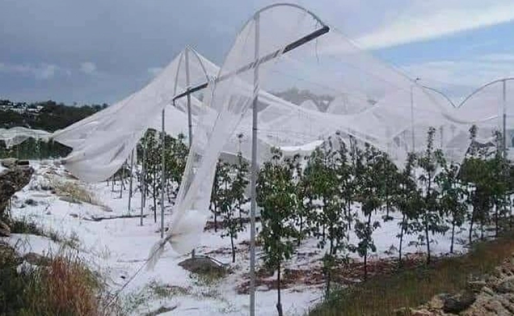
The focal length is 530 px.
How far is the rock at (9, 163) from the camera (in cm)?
593.4
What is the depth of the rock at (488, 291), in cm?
363.3
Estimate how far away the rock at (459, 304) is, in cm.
342.0
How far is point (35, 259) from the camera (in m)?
4.812
